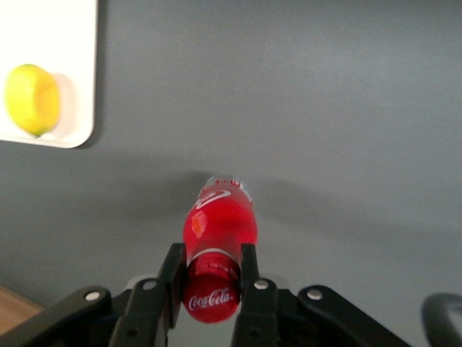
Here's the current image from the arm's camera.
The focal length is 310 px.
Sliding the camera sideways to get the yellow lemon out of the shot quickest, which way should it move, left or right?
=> right
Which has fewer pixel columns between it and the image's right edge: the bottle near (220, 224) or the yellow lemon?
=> the bottle
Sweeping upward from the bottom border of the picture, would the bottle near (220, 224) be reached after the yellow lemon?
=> no
